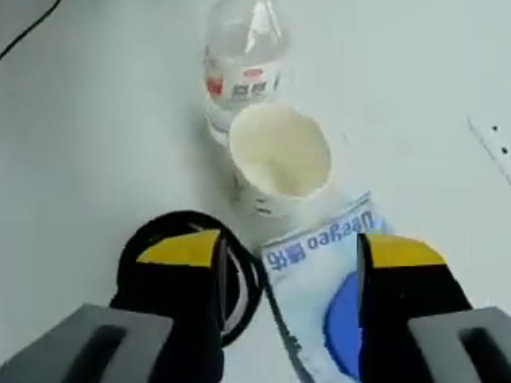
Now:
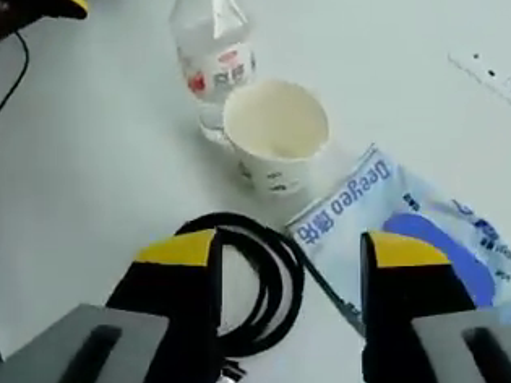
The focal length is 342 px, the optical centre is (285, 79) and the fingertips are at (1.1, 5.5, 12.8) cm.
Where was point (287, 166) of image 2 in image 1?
[278, 198]
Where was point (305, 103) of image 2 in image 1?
[314, 141]
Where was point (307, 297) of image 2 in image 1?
[256, 320]
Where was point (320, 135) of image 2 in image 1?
[319, 175]
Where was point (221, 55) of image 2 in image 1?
[246, 70]
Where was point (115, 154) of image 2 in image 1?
[119, 123]
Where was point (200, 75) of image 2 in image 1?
[220, 81]
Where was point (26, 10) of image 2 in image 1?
out of view
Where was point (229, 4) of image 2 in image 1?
[269, 21]
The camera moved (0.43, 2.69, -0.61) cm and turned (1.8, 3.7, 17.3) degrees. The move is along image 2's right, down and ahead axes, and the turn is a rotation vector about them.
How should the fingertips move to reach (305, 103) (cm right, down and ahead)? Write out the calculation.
Same point in image 1: (314, 141)
Lens distortion: small
Corrected for the turn = (314, 141) rotated by (-1.8, -3.7, -17.3) degrees = (311, 143)
Parallax in y = 143 - 103 = 40 px
Pixels from centre = 143 - 79 = 64 px
Depth = (focal length × move down - pixels from centre × move ahead) / parallax = (342 × 2.69 - 64 × (-0.61)) / 40 = (919.98 - (-39.04)) / 40 = 959.02 / 40 = 24.0 cm
Right of the camera = (x - centre x) × depth / focal length = (305 - 285) × 24.0 / 342 = 1.4 cm
Down from the camera = (y - centre y) × depth / focal length = (103 - 79) × 24.0 / 342 = 1.7 cm
Offset = (right, down, depth) - fingertips = (1.4, 1.7, 24.0) - (1.1, 5.5, 12.8) = (0.3, -3.8, 11.2) cm
Would the fingertips close on that exact spot? no
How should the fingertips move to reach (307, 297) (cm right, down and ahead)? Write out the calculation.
Same point in image 1: (256, 320)
Lens distortion: too large to triangulate
Estimated depth ≈ 20.9 cm
Right of the camera ≈ 1.6 cm
Down from the camera ≈ 15.6 cm
Offset = (right, down, depth) - fingertips = (1.6, 15.6, 20.9) - (1.1, 5.5, 12.8) = (0.5, 10.1, 8.1) cm
Would the fingertips close on that exact spot? no
